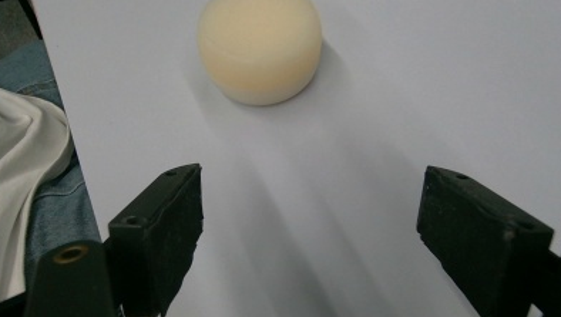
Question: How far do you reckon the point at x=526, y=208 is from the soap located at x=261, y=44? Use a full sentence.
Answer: The vector from the point at x=526, y=208 to the soap located at x=261, y=44 has a length of 141 millimeters.

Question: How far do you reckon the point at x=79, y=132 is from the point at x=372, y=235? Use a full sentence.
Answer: The vector from the point at x=79, y=132 to the point at x=372, y=235 has a length of 166 millimeters.

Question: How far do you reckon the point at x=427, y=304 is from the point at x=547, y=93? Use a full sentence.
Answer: The vector from the point at x=427, y=304 to the point at x=547, y=93 has a length of 131 millimeters.

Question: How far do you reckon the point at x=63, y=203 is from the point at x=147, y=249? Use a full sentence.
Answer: The vector from the point at x=63, y=203 to the point at x=147, y=249 has a length of 237 millimeters.

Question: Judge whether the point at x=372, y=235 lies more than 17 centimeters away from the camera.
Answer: no

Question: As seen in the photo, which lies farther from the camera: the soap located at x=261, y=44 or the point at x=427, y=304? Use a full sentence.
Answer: In terms of distance to the camera, between the soap located at x=261, y=44 and the point at x=427, y=304 the larger belongs to the soap located at x=261, y=44.

